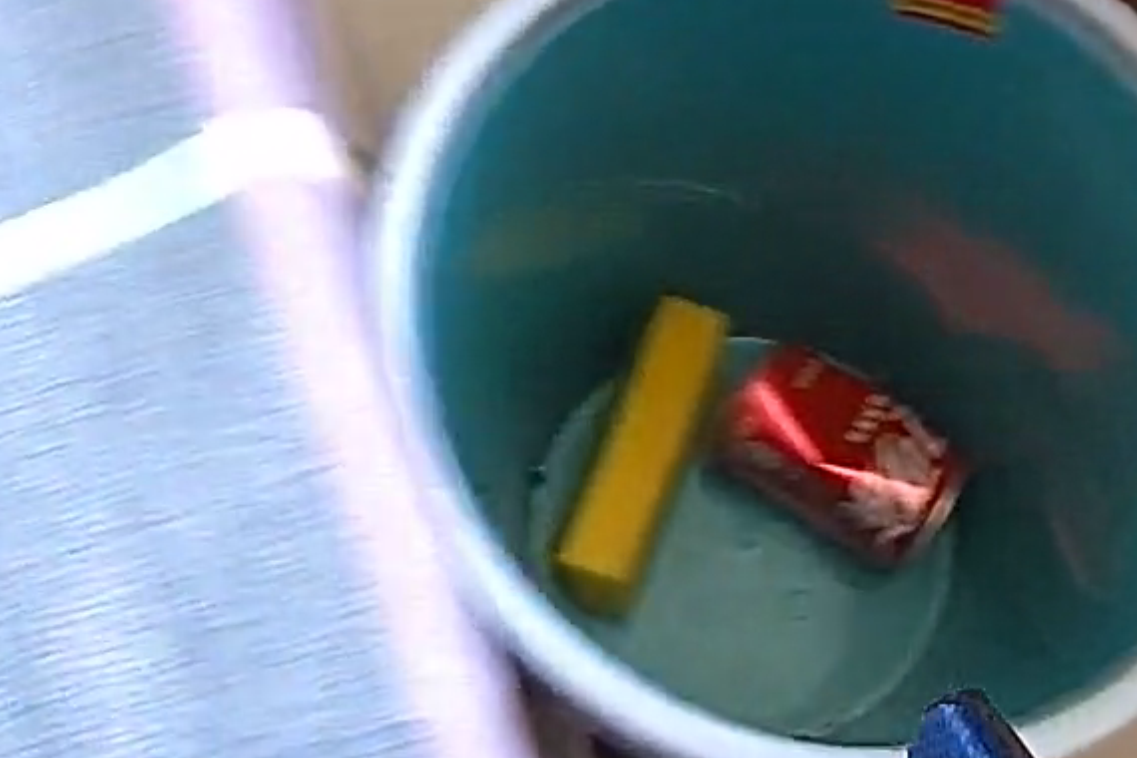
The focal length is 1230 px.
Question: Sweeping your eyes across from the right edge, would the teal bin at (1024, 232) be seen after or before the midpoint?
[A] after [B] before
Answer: B

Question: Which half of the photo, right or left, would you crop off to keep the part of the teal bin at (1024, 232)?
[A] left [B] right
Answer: A

